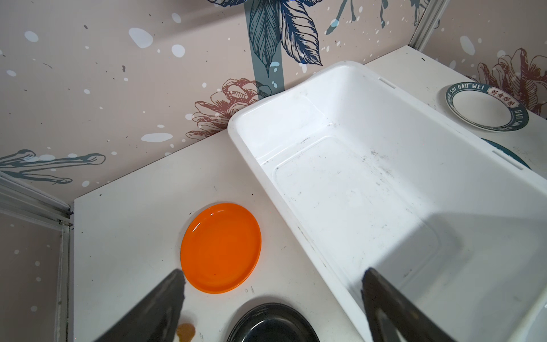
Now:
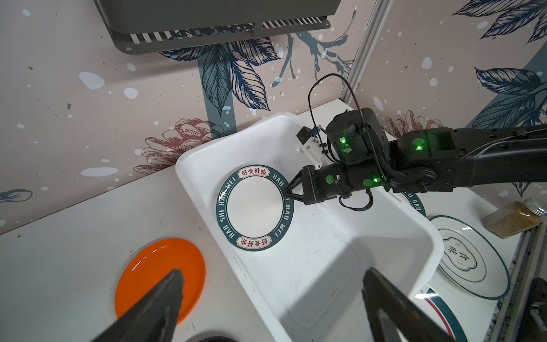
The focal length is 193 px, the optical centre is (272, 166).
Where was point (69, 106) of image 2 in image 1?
[124, 68]
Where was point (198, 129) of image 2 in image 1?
[245, 90]
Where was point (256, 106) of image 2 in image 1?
[307, 60]
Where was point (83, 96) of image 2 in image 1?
[135, 56]
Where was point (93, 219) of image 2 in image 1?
[155, 182]
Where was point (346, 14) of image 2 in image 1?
out of view
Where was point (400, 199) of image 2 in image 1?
[519, 166]
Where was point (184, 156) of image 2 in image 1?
[235, 116]
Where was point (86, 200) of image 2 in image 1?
[148, 165]
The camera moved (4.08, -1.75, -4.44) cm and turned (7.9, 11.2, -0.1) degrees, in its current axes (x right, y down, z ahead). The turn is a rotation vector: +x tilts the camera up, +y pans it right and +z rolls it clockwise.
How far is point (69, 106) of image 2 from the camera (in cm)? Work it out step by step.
Match in image 1: (124, 68)
Lens distortion: small, but non-square pixels can throw off triangulation
Depth by eye ≈ 35.7 cm
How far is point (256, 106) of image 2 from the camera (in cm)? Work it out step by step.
Match in image 1: (307, 60)
Lens distortion: small, but non-square pixels can throw off triangulation
Depth by eye ≈ 64.0 cm
